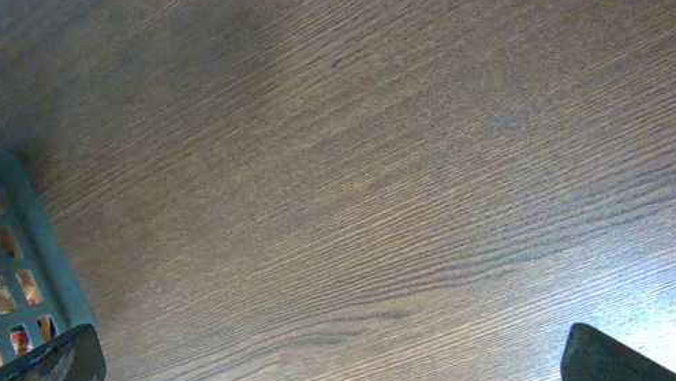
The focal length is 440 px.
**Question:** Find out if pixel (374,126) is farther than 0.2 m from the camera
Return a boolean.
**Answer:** True

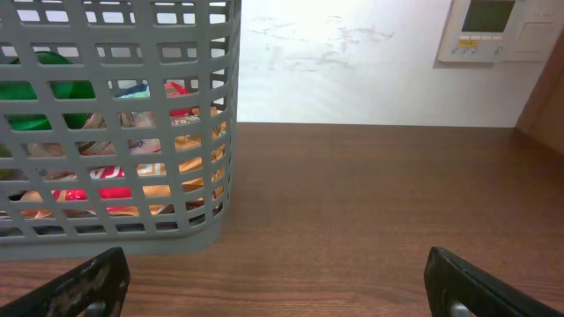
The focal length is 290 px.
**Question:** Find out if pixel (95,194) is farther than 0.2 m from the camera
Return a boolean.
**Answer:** True

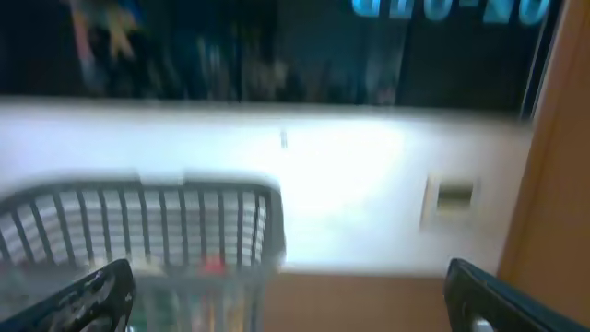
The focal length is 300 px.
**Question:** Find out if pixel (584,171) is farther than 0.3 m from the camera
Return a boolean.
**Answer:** True

